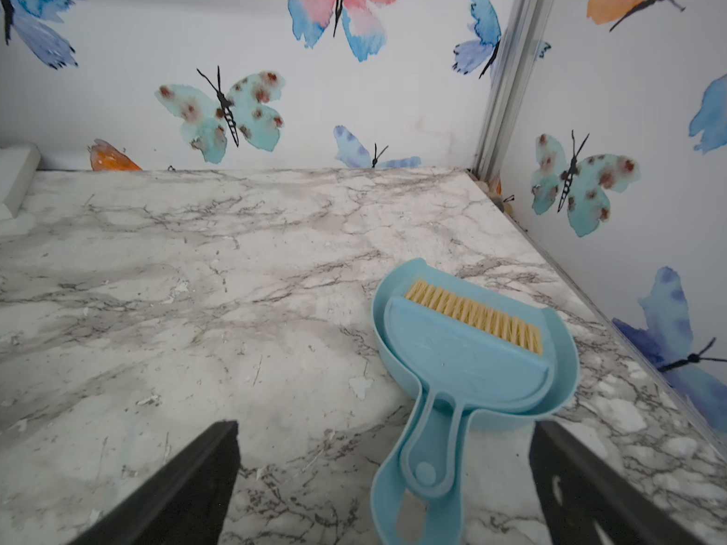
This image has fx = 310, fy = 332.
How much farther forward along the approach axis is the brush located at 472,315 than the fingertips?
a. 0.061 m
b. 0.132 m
b
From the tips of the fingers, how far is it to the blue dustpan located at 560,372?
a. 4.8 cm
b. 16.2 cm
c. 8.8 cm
b
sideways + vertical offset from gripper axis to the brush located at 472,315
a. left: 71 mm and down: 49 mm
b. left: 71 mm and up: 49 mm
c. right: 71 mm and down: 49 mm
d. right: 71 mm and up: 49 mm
c
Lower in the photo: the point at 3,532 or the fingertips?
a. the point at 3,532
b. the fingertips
a
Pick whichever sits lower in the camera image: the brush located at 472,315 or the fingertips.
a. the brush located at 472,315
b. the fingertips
b
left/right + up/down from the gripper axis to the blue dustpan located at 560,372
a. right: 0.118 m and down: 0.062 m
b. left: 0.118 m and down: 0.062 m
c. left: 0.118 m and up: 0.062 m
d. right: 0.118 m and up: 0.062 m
a
